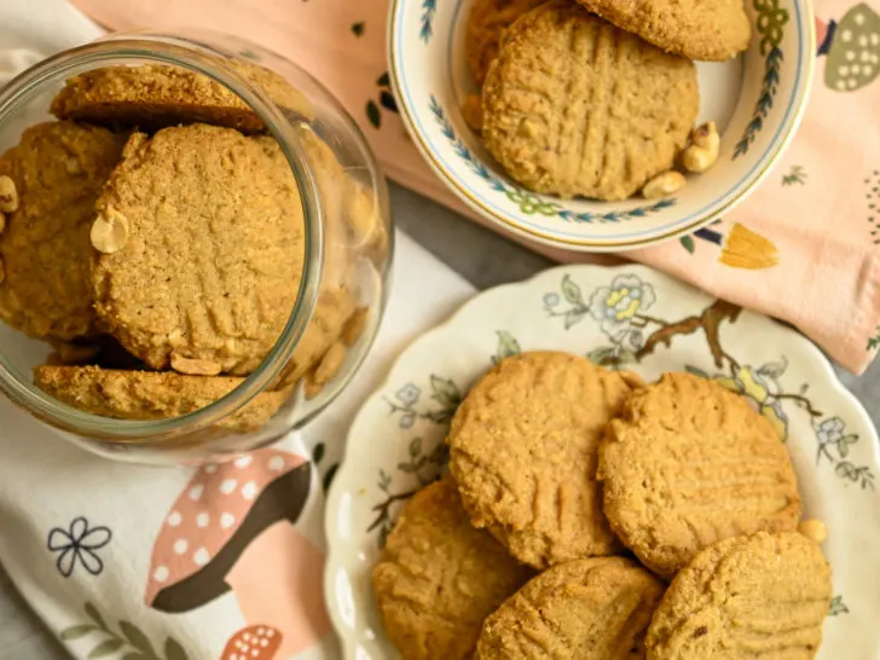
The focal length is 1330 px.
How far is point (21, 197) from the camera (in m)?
0.363
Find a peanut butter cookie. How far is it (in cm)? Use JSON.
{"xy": [172, 97], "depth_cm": 34.0}
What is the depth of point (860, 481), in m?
0.410
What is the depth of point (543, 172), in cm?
40.3
